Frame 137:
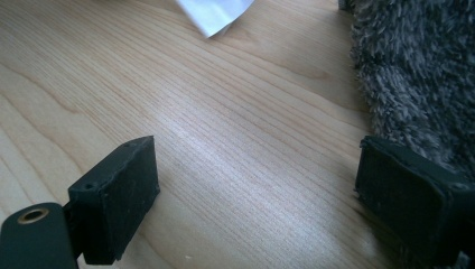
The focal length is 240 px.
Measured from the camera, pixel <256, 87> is 125 mm away.
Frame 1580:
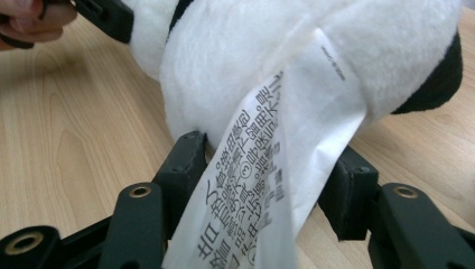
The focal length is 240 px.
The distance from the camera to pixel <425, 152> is 191 mm.
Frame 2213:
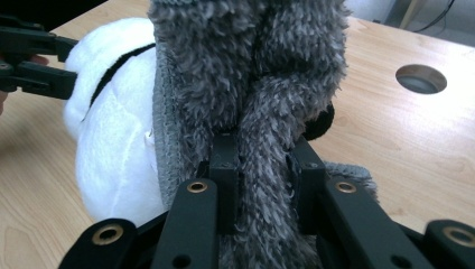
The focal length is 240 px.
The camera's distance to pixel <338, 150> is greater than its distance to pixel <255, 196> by 155 mm.
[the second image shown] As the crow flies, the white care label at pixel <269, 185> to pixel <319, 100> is 30 mm.
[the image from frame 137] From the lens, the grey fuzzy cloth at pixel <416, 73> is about 101 mm away.
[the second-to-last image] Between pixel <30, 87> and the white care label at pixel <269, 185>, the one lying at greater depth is pixel <30, 87>.
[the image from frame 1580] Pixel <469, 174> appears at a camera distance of 179 mm.
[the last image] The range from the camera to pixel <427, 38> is 312 mm.
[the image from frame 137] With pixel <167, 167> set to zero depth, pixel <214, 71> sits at 26 mm.
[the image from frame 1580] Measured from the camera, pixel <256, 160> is 77 mm away.
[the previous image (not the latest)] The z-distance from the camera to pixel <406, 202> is 63 mm.
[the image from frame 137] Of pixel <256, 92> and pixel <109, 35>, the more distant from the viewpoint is pixel <109, 35>.
